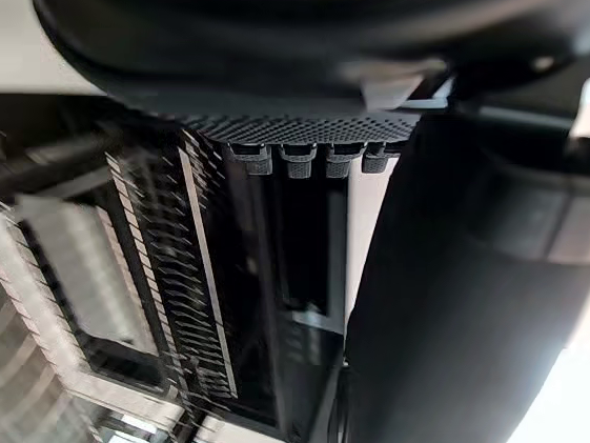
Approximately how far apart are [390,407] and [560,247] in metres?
0.04

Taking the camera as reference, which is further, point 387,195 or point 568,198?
point 387,195

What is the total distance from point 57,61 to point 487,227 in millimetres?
468

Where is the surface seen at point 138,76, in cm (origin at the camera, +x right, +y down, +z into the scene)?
(-2.5, -2.4, 5.2)

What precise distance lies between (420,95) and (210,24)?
0.03 m

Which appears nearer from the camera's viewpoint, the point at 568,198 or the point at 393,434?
the point at 568,198

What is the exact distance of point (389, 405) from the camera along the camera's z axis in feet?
0.20

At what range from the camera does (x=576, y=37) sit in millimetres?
38

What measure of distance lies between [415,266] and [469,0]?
0.04 metres

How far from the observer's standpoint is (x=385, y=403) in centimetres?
6.3

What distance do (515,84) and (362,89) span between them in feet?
0.07

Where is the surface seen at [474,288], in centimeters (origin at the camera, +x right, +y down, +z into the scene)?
(2.7, 1.0, 4.6)

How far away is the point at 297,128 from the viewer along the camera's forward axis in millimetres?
78

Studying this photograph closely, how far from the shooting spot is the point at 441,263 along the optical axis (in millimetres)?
48

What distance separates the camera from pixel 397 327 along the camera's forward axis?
5.7 centimetres

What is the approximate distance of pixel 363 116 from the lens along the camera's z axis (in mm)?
62

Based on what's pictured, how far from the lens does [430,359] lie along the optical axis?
53 millimetres

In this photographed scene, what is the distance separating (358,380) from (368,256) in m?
0.03

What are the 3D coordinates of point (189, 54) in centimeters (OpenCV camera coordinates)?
(-1.5, -2.5, 4.8)

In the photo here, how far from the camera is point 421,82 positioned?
48 millimetres
